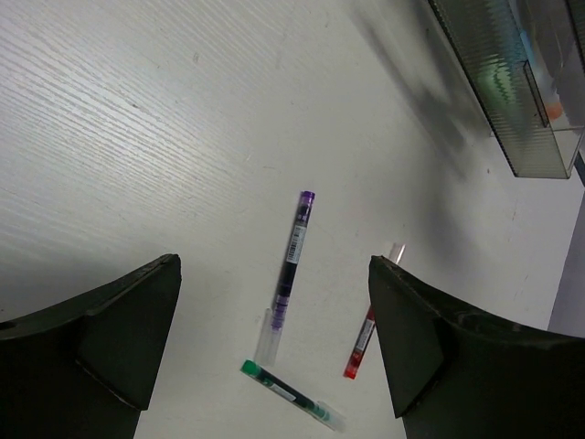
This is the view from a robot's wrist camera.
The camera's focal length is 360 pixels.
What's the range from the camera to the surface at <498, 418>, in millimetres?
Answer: It's 62 millimetres away.
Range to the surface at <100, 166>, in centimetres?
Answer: 20.2 centimetres or so.
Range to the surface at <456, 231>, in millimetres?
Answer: It's 438 millimetres away.
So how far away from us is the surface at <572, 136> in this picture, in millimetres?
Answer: Close to 341 millimetres.
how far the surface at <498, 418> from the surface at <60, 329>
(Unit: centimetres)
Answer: Somewhere around 8.5 centimetres.
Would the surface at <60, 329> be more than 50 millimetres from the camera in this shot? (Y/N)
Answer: Y.
